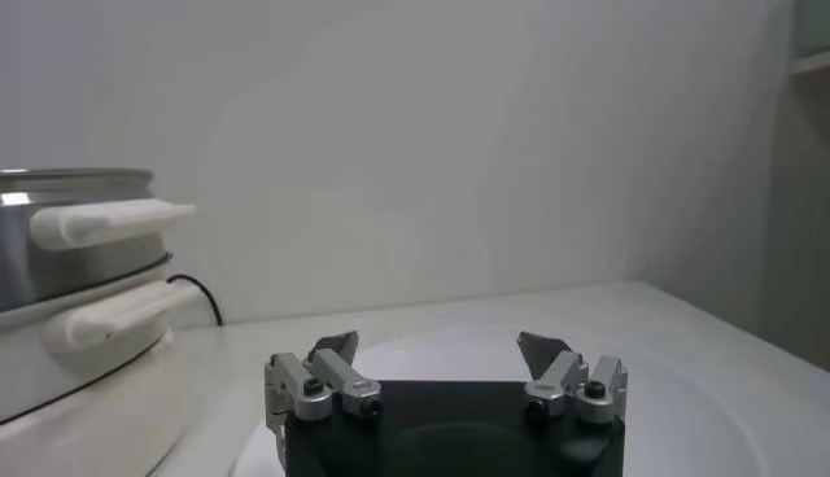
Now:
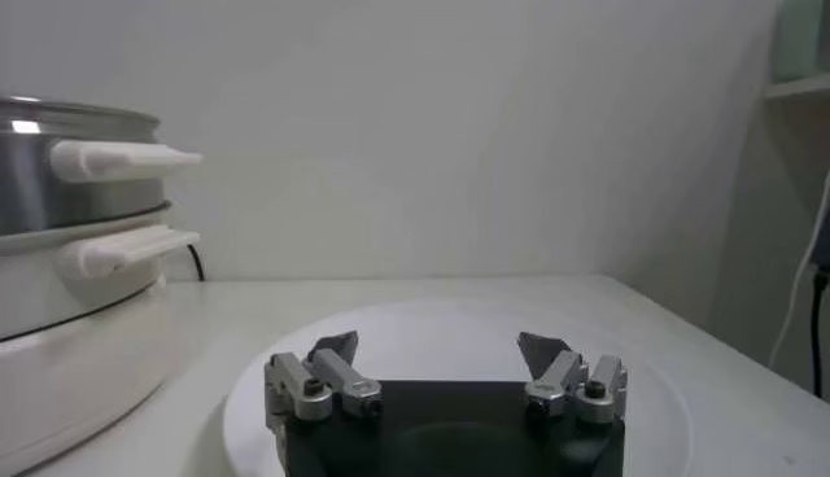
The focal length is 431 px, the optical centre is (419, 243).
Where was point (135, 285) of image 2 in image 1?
[137, 347]
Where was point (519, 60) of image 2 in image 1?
[521, 67]
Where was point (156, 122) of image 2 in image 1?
[148, 175]
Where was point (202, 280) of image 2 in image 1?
[218, 324]
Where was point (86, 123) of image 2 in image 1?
[70, 187]
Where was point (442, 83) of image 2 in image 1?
[444, 100]
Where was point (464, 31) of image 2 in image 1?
[462, 45]
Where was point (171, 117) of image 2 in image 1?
[177, 163]
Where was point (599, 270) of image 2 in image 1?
[629, 276]
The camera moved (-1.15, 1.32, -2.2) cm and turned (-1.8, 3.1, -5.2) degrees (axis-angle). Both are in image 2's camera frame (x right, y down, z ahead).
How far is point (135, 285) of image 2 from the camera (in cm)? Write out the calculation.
Match in image 1: (137, 347)
Lens distortion: small
Without the rotation = (137, 347) rotated by (1.8, -3.1, 5.2) degrees = (96, 309)
Parallax in x = 96 − 135 = -39 px
Pixels from centre = 96 − 419 = -323 px
Depth = (focal length × move right − pixels from centre × move ahead) ÷ parallax = (431 × (-1.15) − (-323) × (-2.2)) ÷ (-39) = (-495.65 − 710.6) ÷ (-39) = -1206.25 ÷ (-39) = 30.9 cm
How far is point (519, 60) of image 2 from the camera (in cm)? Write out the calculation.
Match in image 1: (521, 67)
Lens distortion: small
Without the rotation = (521, 67) rotated by (1.8, -3.1, 5.2) degrees = (514, 62)
Parallax in x = 514 − 519 = -5 px, too small to triangulate
Depth by eye ≈ 59.1 cm
